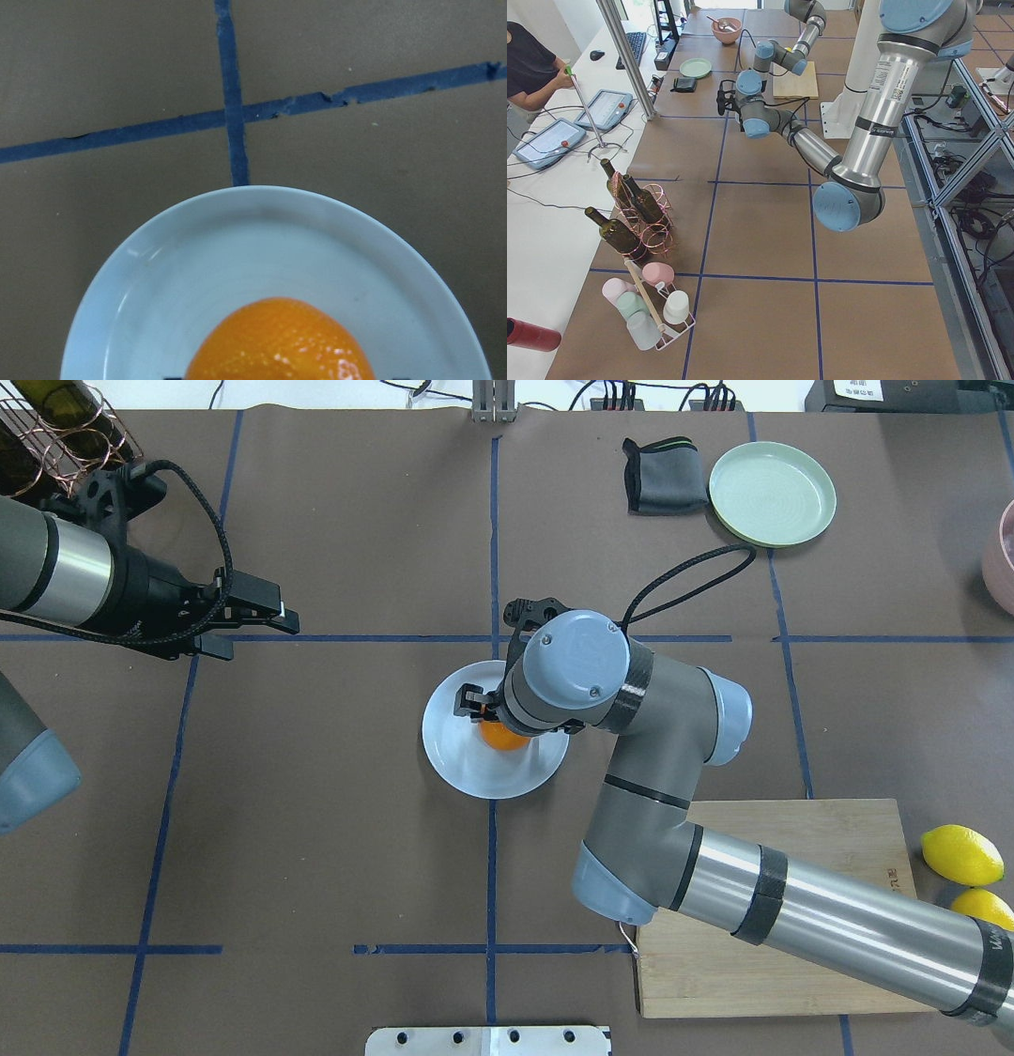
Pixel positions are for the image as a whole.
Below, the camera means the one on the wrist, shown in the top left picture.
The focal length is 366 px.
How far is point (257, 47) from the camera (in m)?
0.201
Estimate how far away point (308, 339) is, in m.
0.137
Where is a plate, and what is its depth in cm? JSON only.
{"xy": [237, 245], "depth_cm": 18.3}
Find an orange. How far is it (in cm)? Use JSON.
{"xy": [277, 342], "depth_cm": 13.4}
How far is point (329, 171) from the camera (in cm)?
18.3
